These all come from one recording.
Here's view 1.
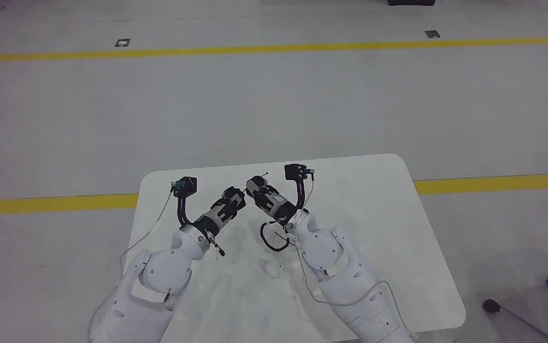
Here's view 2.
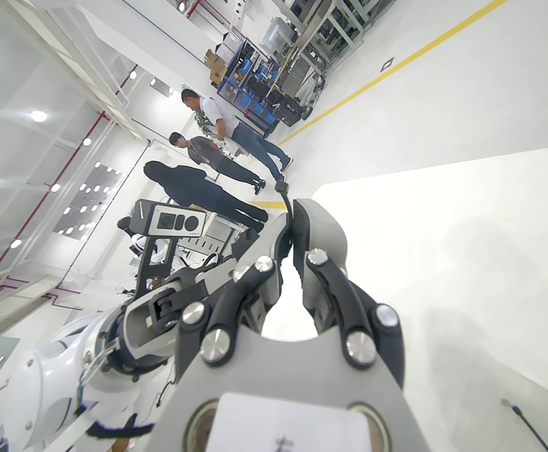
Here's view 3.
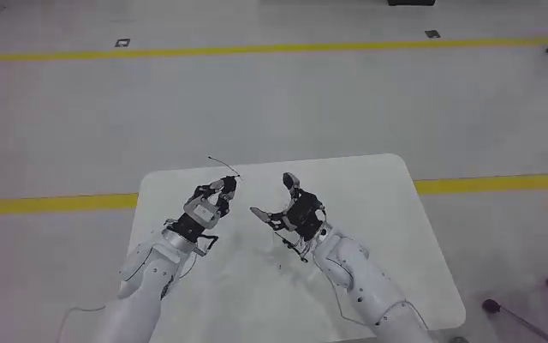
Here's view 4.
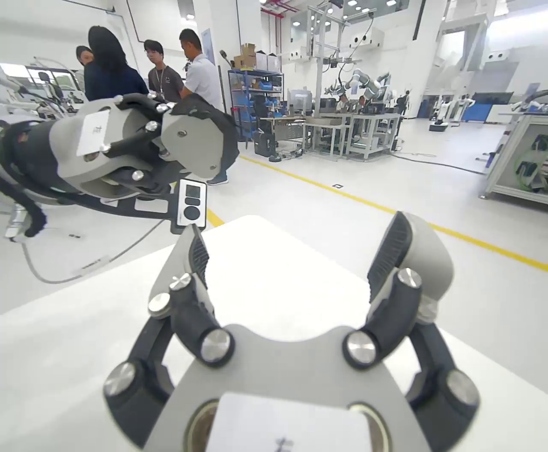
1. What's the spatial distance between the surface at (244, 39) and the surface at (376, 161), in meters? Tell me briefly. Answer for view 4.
About 4.45 m, straight-line.
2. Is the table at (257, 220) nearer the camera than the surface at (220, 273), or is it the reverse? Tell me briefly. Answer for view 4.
The surface at (220, 273) is closer to the camera.
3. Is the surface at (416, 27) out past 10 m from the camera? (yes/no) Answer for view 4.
No.
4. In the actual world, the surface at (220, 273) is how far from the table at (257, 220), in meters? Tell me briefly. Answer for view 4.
I'd say 0.25 m.
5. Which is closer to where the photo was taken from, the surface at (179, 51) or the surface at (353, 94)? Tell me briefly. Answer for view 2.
Pretty sure it's the surface at (353, 94).
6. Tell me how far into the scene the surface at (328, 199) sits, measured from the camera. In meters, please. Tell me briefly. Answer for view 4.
The depth is 2.40 m.
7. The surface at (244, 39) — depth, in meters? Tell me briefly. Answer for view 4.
The depth is 4.73 m.
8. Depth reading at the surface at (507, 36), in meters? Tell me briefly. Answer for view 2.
The surface at (507, 36) sits about 1.08 m away.
